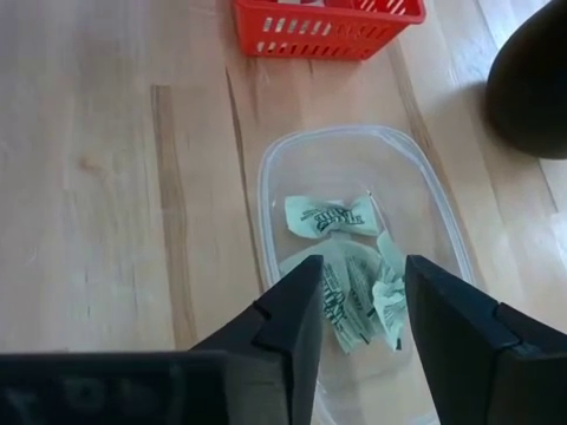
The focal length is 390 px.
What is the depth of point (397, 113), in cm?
27.0
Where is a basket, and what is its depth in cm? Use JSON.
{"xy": [345, 30], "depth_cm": 22.6}
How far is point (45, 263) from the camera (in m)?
0.18
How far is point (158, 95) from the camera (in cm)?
21.8
